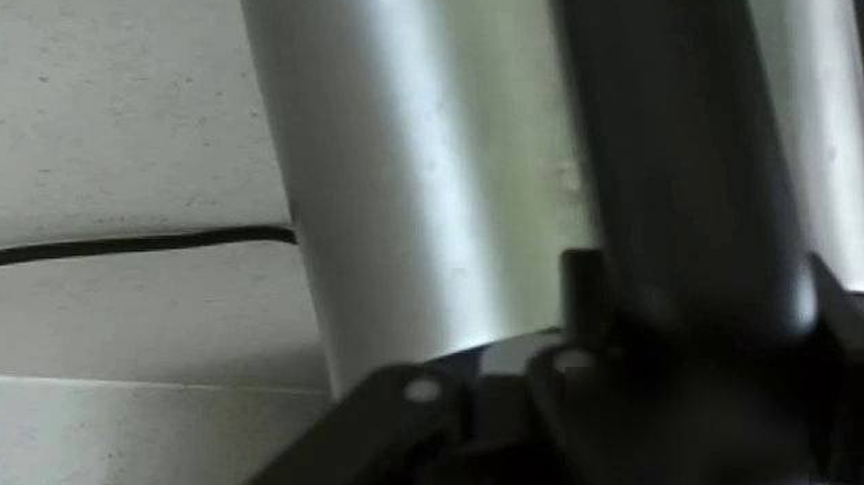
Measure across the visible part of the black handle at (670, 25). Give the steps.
Physical size ≈ 2.9 cm
Endpoints: (563, 51), (752, 7)
Size in the image = √((752 - 563)² + (51 - 7)²) = 194 px
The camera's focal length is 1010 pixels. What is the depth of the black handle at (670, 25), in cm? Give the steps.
Depth = focal length · physical size / size in the image = 1010 · 2.9 / 194 = 15.1 cm
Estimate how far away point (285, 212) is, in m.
0.478
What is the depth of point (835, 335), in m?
0.138
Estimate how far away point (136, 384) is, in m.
0.699
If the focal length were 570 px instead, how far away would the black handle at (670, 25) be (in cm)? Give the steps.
Depth = focal length · physical size / size in the image = 570 · 2.9 / 194 = 8.5 cm
